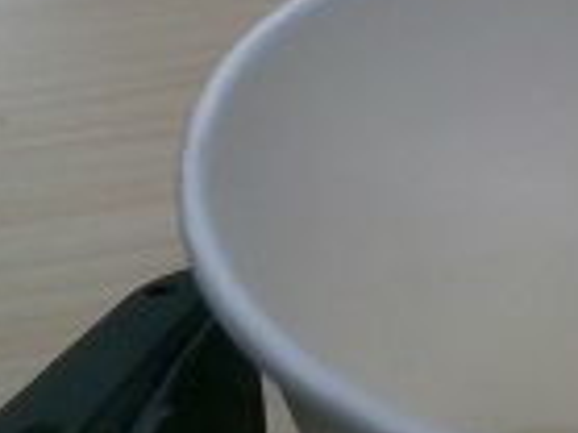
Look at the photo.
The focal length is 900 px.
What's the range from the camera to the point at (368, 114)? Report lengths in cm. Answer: The camera is 8.8 cm from the point at (368, 114).
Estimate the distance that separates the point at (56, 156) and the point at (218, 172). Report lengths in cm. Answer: I get 16.7 cm.
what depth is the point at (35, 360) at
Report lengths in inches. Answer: 7.2 in or so.
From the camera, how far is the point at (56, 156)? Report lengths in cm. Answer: It's 23.1 cm away.
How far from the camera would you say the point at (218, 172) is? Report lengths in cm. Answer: Maybe 7.1 cm.
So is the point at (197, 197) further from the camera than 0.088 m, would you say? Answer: no
